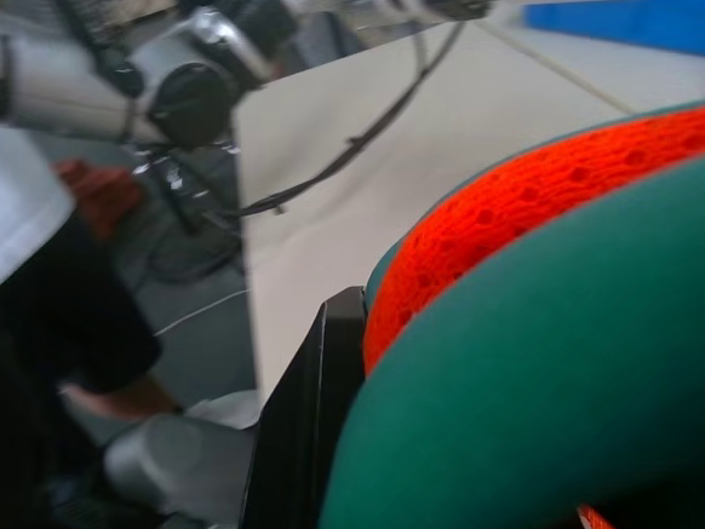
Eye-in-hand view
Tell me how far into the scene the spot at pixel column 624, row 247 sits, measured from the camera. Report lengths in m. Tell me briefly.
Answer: Close to 0.056m.
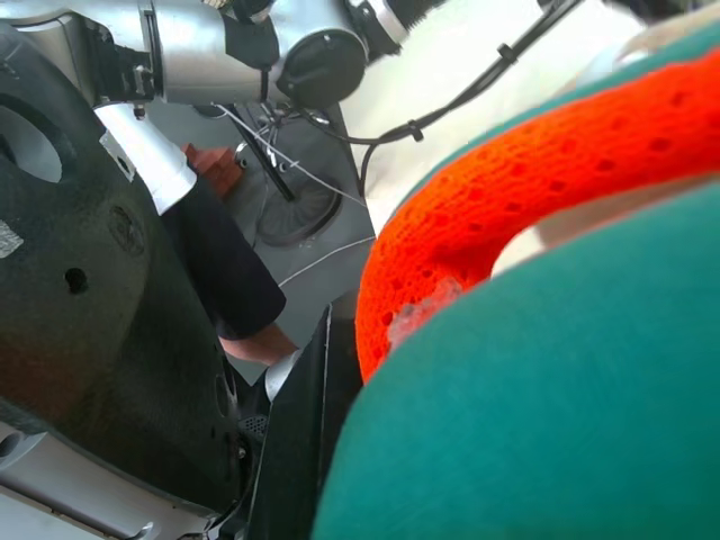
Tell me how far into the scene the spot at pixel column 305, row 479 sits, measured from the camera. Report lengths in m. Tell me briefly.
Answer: Close to 0.064m.
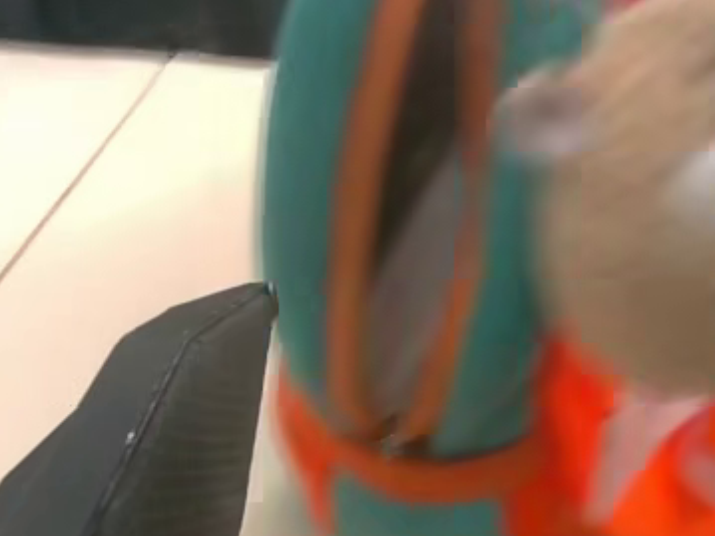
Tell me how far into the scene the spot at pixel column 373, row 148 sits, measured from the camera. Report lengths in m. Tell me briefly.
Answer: Close to 0.157m.
